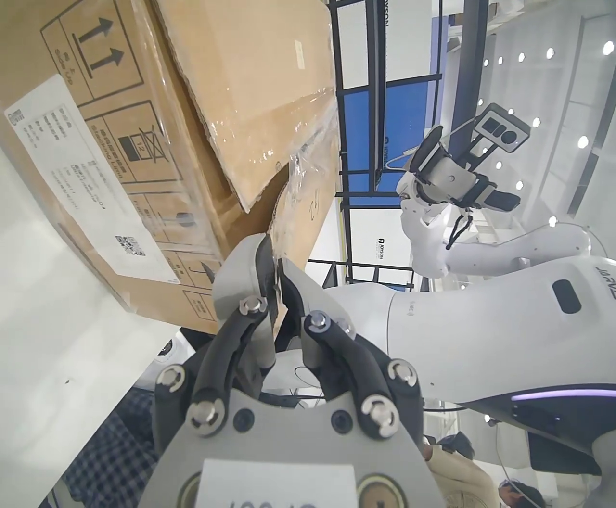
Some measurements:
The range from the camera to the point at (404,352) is 41.3 centimeters.
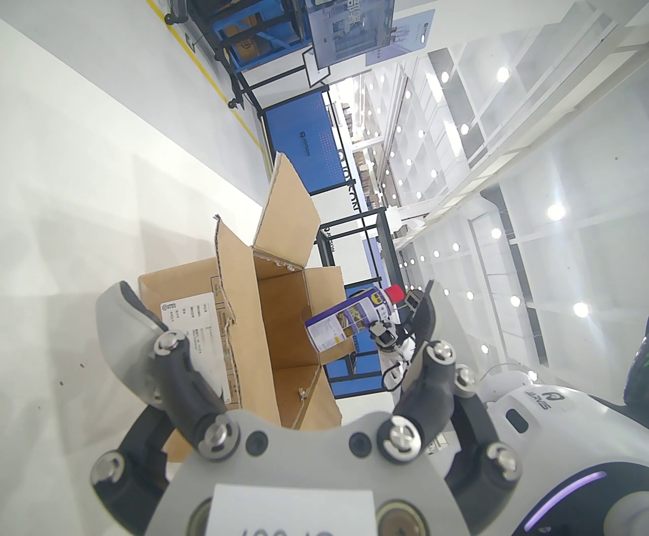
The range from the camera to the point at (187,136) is 163.3 centimeters.
